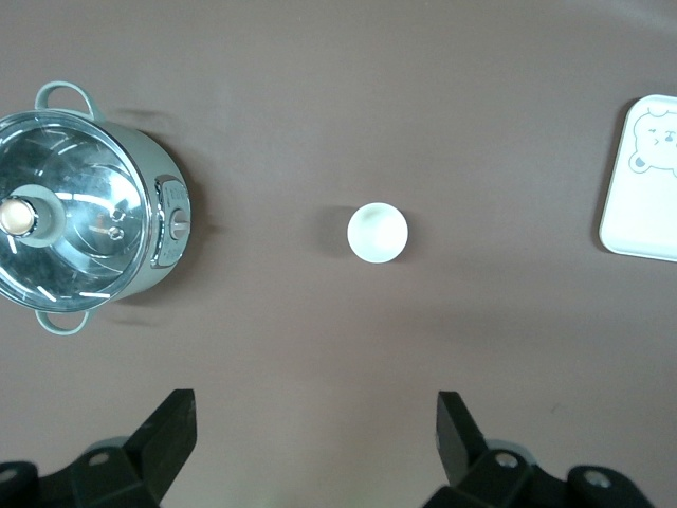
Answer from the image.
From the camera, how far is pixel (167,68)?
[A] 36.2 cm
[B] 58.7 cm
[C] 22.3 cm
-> [B]
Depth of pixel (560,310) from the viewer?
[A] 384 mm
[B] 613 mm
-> [B]
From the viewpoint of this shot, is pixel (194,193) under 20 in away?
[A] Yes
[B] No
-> [B]
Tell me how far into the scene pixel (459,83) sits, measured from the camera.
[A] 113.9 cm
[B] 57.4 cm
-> [B]
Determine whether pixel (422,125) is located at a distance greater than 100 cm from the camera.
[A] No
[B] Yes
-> [A]
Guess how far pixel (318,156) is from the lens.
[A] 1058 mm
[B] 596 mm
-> [B]
